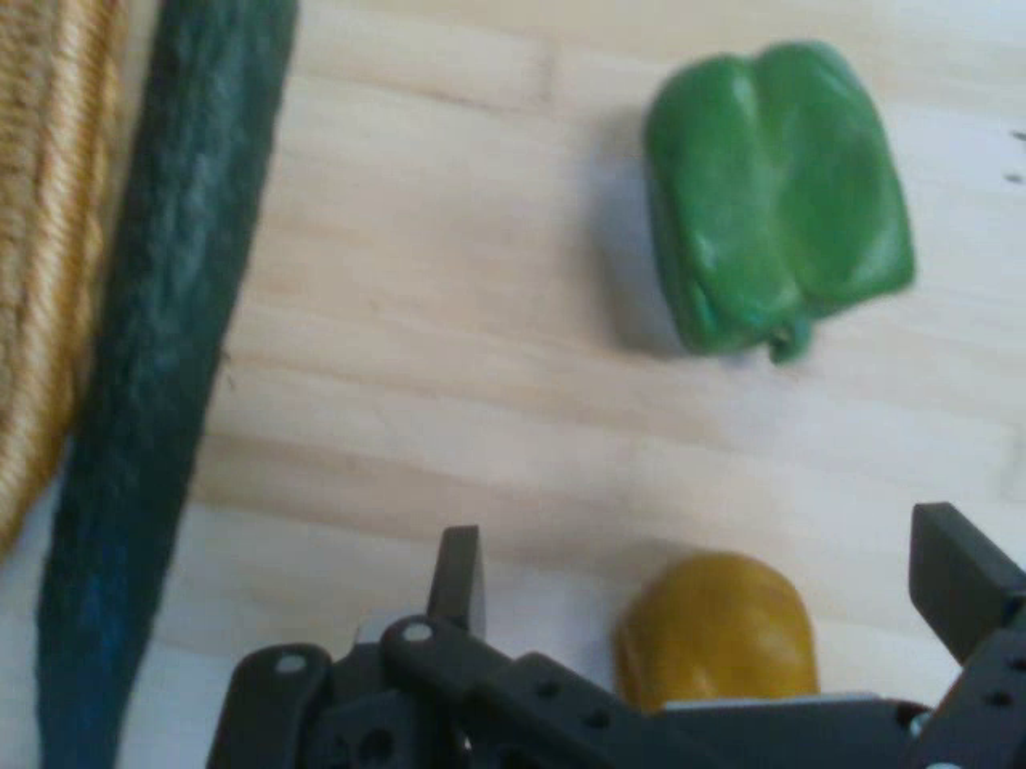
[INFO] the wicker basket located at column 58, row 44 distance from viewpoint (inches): 10.1
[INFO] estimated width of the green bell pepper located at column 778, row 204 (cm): 6.3
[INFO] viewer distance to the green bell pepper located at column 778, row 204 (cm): 25.2
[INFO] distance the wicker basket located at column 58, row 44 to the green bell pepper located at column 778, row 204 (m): 0.192
